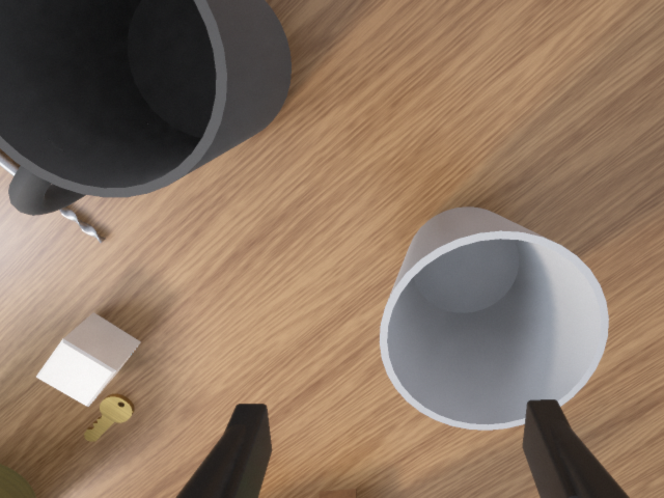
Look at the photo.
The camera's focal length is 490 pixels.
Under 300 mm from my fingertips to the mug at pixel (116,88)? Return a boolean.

True

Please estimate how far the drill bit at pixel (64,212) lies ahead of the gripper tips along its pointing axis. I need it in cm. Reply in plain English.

Depth-wise, along the approach, the drill bit at pixel (64,212) lies in front of the fingers by 15.7 cm.

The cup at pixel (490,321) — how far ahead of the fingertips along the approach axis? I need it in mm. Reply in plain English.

The forward distance from the fingertips along the gripper's pointing direction to the cup at pixel (490,321) is 147 mm.

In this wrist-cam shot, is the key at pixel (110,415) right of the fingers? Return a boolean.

False

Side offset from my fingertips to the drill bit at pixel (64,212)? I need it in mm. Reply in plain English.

Laterally, the drill bit at pixel (64,212) lies away from the gripper tips by 166 mm to the left.

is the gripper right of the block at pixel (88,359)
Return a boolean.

True

